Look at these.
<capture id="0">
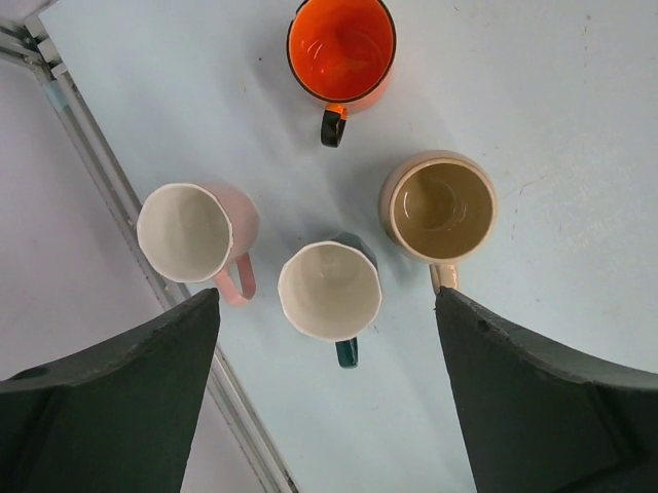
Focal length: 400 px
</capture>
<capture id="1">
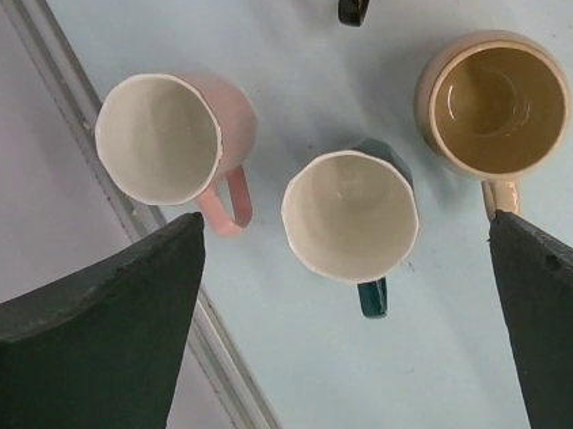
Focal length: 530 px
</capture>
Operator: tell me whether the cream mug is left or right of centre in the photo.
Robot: right
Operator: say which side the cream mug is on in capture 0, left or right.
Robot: right
